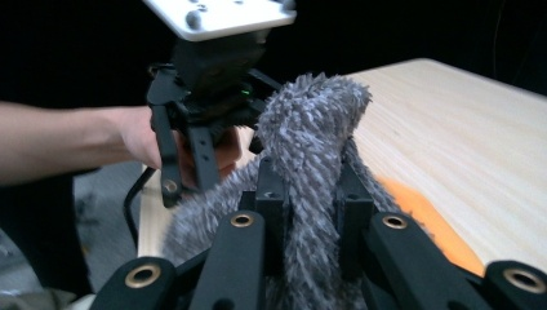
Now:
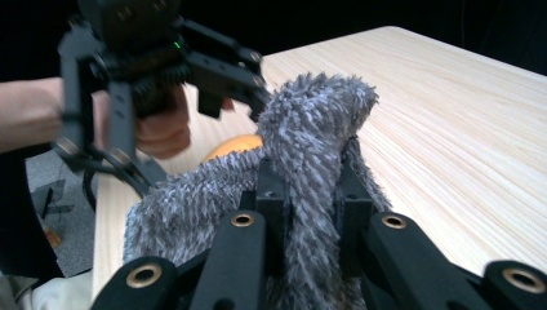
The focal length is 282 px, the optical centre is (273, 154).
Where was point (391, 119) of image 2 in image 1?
[429, 154]
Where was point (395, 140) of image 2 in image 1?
[435, 176]
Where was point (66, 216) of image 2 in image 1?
[95, 230]
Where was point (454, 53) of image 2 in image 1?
[493, 88]
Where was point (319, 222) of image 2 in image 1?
moved
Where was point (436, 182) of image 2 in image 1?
[482, 224]
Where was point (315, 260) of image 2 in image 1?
moved
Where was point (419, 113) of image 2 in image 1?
[459, 149]
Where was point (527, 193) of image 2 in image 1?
out of view
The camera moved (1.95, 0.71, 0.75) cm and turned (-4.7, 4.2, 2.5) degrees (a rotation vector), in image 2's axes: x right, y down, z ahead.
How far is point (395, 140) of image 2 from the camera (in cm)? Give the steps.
In image 1: (435, 176)
Lens distortion: small
With the camera's turn undone = (435, 176) rotated by (4.7, -4.2, -2.5) degrees = (409, 146)
Disparity in x = 409 - 395 = 14 px
Pixels from centre = 409 - 273 = 136 px
Depth = (focal length · move right - pixels from centre · move ahead) / disparity = (282 · 1.95 - 136 · 0.75) / 14 = (549.9 - 102) / 14 = 447.9 / 14 = 32.0 cm
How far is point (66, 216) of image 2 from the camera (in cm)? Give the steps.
In image 1: (95, 230)
Lens distortion: small
With the camera's turn undone = (95, 230) rotated by (4.7, -4.2, -2.5) degrees = (72, 217)
Disparity in x = 72 - 66 = 6 px, too small to triangulate
Depth by eye ≈ 116.4 cm
